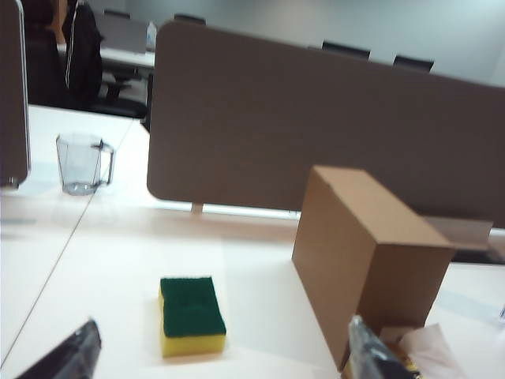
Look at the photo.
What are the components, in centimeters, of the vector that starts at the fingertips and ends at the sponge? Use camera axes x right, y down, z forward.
[-6.4, 11.8, 30.8]
